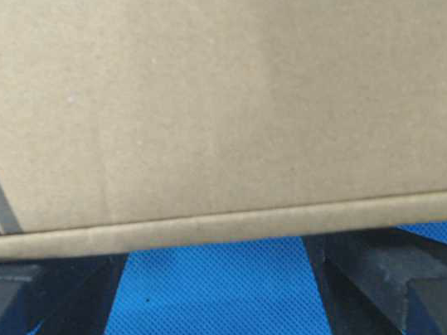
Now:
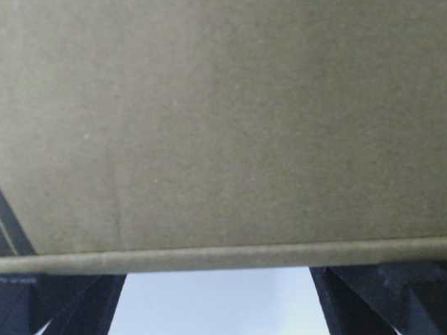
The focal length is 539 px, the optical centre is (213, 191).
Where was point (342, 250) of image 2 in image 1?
moved
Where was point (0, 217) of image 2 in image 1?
moved
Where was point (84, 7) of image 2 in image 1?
out of view
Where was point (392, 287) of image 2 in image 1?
on the gripper
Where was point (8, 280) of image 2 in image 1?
on the gripper
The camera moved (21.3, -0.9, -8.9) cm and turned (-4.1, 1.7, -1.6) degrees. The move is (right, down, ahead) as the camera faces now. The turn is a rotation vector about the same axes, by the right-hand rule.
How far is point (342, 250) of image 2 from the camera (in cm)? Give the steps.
In image 1: it moved, so can't triangulate
Depth ≈ 9.7 cm
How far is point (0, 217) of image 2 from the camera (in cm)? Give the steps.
In image 1: it moved, so can't triangulate
Depth ≈ 9.6 cm
